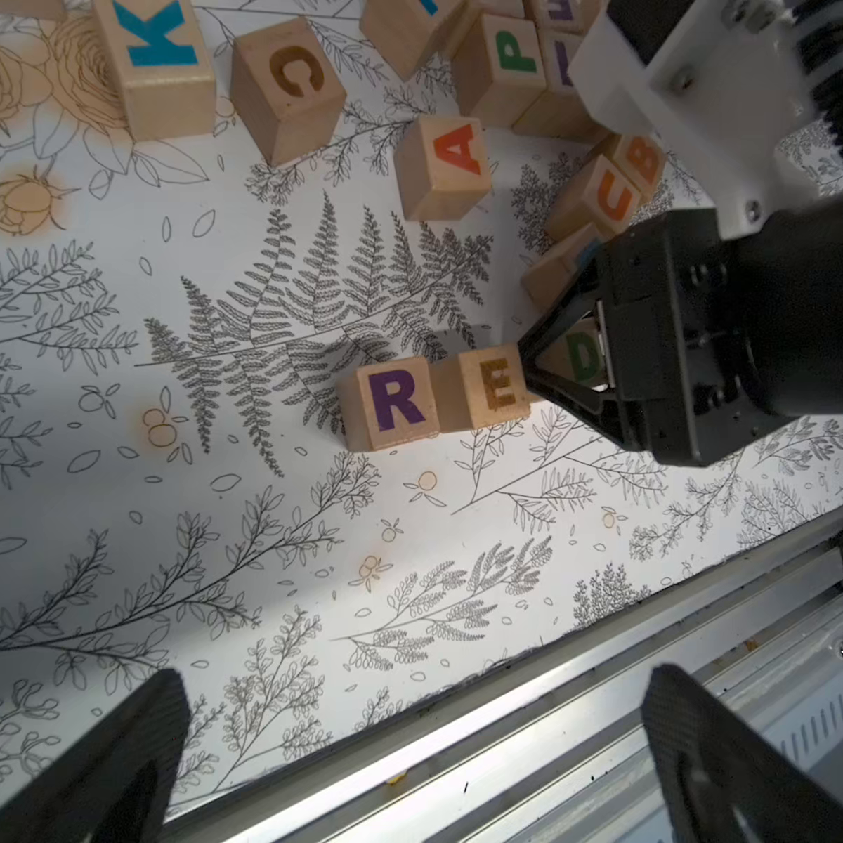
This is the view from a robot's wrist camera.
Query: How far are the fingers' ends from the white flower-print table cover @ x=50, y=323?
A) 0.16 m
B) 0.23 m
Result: A
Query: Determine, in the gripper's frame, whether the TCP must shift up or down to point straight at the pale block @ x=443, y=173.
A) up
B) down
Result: A
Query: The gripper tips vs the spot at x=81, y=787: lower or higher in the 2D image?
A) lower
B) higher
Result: B
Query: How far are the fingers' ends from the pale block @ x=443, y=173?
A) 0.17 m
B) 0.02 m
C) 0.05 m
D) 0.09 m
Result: A
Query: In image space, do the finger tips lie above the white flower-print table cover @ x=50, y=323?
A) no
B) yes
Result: A
